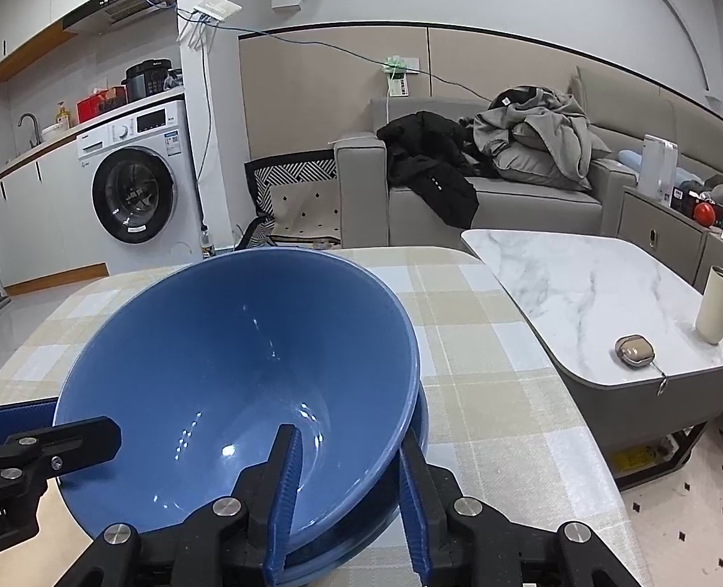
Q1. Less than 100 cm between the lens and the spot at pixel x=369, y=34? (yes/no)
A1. no

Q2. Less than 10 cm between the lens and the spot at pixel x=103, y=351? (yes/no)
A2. no

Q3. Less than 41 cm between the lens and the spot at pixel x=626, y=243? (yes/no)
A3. no

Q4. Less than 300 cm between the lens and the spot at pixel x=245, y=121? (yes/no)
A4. yes

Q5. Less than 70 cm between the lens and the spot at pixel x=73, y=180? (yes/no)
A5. no

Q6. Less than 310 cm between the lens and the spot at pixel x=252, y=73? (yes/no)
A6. yes

